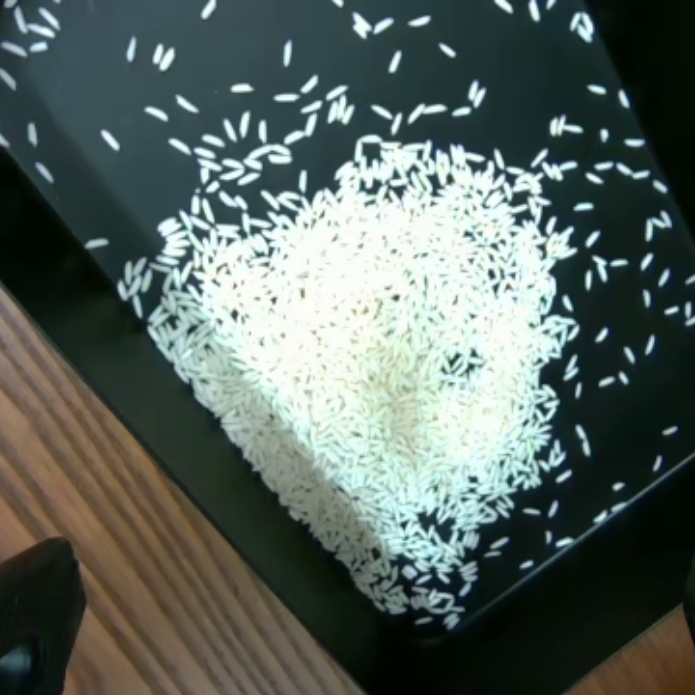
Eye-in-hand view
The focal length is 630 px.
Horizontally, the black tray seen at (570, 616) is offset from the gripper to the right.
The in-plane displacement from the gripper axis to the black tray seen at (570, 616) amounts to 6 cm right and 11 cm down.
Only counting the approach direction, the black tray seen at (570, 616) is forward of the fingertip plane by 8 cm.
